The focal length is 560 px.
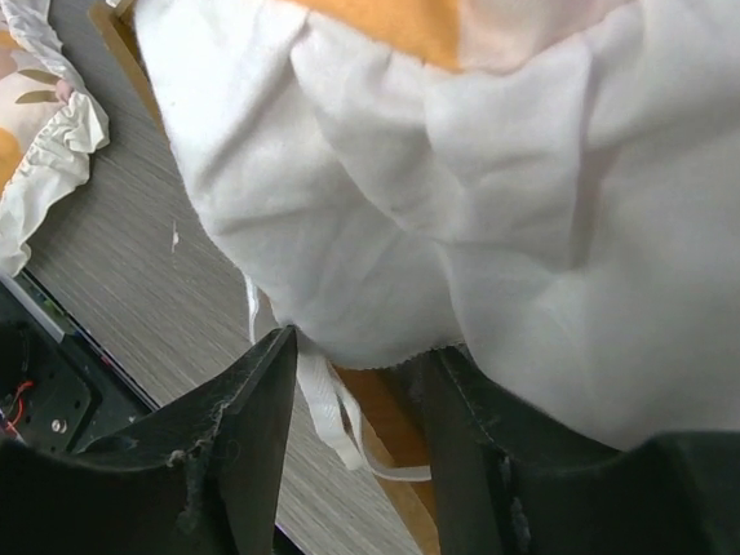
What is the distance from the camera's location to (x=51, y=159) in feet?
1.432

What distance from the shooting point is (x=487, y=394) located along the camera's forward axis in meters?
0.100

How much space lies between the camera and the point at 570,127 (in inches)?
2.79

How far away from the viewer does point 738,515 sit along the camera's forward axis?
3.2 centimetres

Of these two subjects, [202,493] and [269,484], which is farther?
[269,484]

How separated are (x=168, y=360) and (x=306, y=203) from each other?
321 millimetres

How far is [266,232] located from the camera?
101 mm

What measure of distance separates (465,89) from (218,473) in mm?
61

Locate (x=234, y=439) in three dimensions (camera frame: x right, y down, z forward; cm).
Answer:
(-2.0, 2.4, 8.3)

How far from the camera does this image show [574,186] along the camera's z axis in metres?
0.075

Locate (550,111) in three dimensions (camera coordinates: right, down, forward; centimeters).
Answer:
(2.3, -2.1, 7.2)

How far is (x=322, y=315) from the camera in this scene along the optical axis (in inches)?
4.61

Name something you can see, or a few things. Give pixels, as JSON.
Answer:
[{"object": "white tie strap", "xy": [333, 405]}, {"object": "wooden rail", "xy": [398, 418]}]

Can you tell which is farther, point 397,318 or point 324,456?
point 324,456

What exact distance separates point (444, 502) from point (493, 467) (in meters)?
0.041

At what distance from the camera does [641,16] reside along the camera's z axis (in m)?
0.066

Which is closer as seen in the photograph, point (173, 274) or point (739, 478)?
point (739, 478)

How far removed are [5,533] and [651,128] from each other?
0.248 ft
